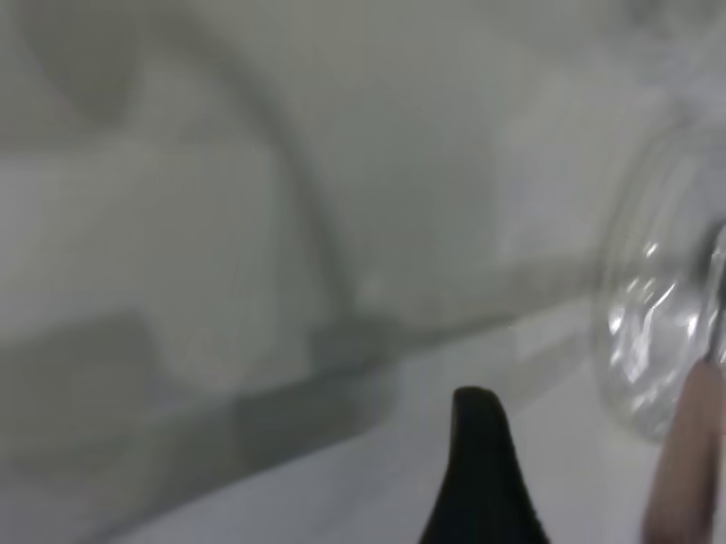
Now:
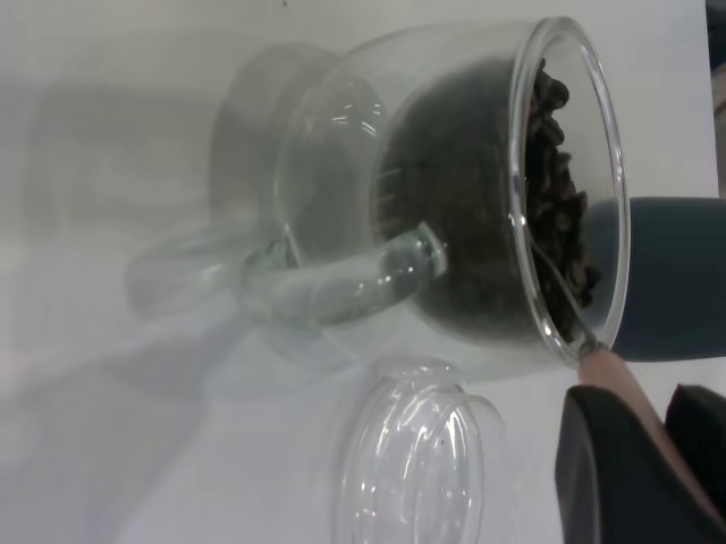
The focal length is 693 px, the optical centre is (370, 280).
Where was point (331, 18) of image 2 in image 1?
out of view
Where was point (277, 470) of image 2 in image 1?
[557, 196]
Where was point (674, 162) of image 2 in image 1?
out of view
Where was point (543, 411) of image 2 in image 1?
out of view
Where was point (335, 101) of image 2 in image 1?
out of view
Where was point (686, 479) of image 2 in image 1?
on the gripper
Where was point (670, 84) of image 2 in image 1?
out of view
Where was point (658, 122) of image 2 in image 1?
out of view
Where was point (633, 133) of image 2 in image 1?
out of view
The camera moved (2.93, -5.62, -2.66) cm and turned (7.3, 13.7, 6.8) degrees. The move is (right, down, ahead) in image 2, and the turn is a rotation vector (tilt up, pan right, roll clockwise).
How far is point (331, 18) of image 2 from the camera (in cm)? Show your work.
In image 1: out of view, so can't triangulate
Estimated depth ≈ 23.4 cm
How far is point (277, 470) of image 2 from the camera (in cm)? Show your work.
In image 1: (557, 196)
Lens distortion: small
With the camera's turn undone = (557, 196) rotated by (-7.3, -13.7, -6.8) degrees = (381, 275)
Shift in y = 275 − 470 = -195 px
Pixels from centre = 275 − 280 = -5 px
Depth = (focal length × move down − pixels from centre × move ahead) / shift = (693 × (-5.62) − (-5) × (-2.66)) / (-195) = (-3894.66 − 13.3) / (-195) = -3907.96 / (-195) = 20.0 cm
